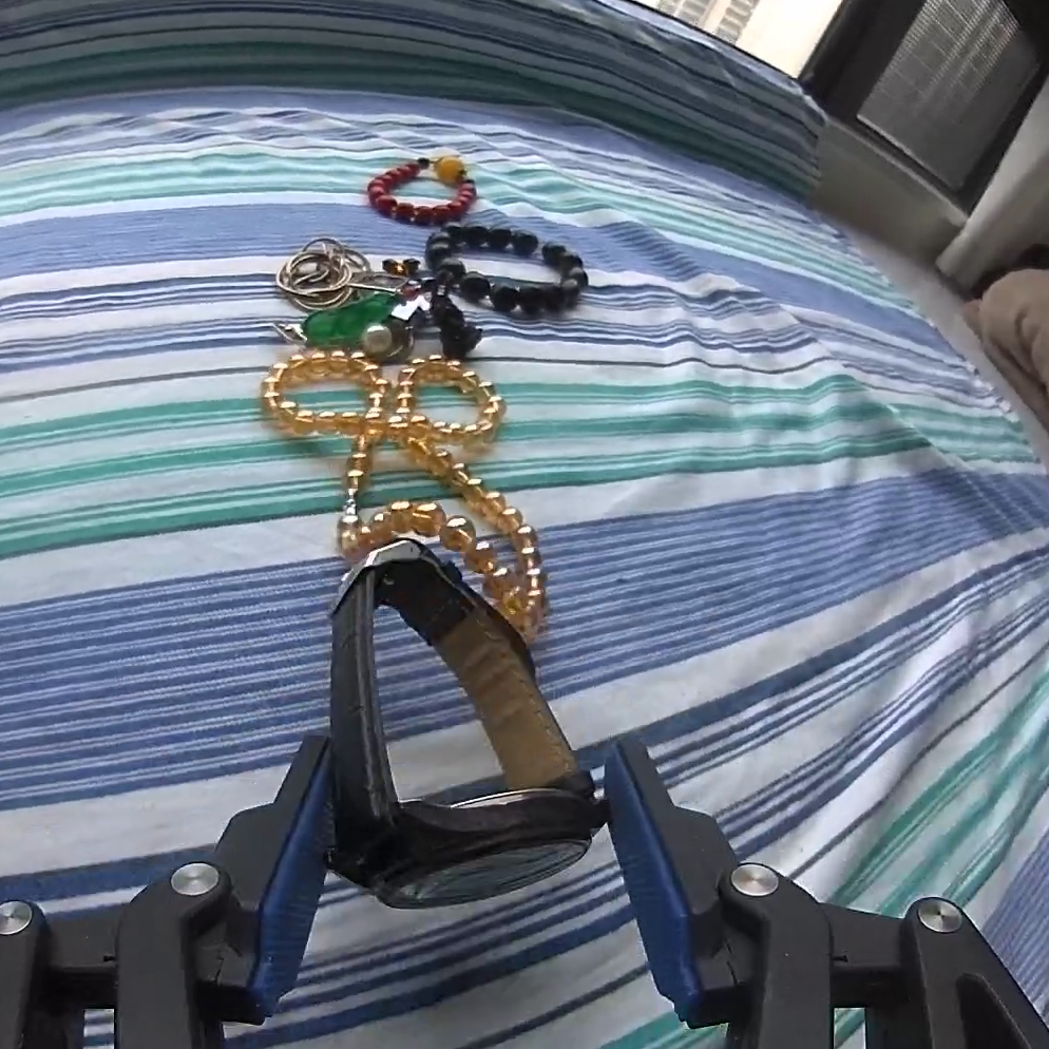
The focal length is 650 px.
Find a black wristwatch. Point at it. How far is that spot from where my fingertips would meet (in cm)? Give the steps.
Where the fingertips would meet: pixel (469, 758), depth: about 13.1 cm
Black wristwatch: pixel (414, 854), depth: about 8.6 cm
Forward = object depth - fingertip depth = 8.6 - 13.1 = -4.5 cm
Right of the fingertips: about -0.8 cm
Down from the fingertips: about 0.3 cm
Total distance = sqrt(forward^2 + right^2 + down^2) = sqrt((-4.5)^2 + (-0.8)^2 + 0.3^2) = 4.6 cm
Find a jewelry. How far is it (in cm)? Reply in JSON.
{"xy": [450, 168], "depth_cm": 31.0}
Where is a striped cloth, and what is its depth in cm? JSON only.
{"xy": [33, 644], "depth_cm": 13.2}
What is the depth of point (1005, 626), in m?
0.264
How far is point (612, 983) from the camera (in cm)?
13.1
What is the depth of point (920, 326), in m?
0.496
